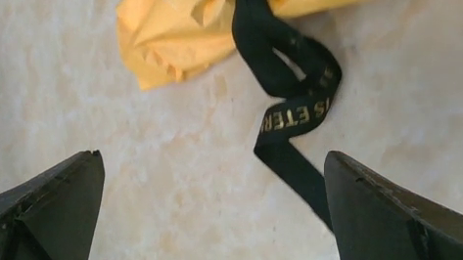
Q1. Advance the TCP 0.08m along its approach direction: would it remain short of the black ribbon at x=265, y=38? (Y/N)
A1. Y.

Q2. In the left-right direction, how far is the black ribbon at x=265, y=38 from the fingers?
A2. 32mm right, roughly.

